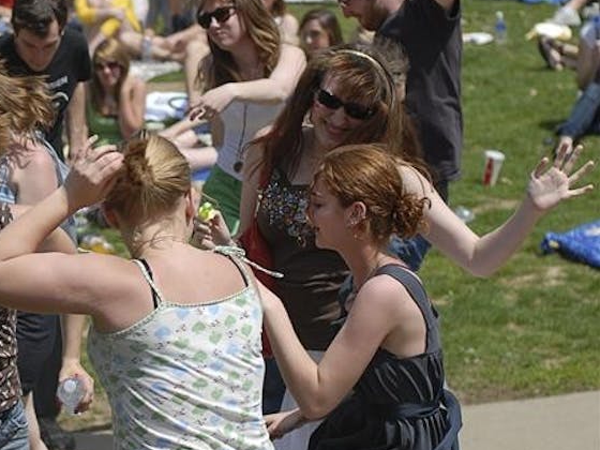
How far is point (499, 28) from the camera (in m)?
25.79
